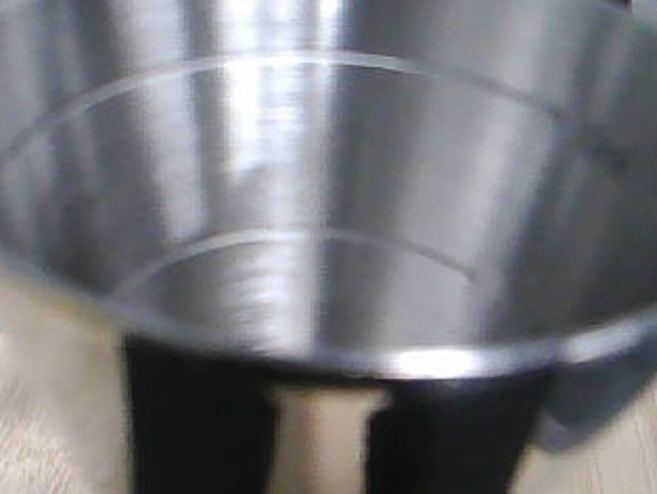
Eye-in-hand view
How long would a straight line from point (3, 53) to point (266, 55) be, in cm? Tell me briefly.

Roughly 2.9 cm.

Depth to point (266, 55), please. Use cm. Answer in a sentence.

It's 10.2 cm away.

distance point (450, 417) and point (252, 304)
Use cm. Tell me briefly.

About 6.2 cm apart.

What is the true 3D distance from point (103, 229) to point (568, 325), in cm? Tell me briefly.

Close to 4.4 cm.

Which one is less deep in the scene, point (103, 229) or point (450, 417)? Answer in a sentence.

That's point (450, 417).

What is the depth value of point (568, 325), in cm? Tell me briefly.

Approximately 9.5 cm.

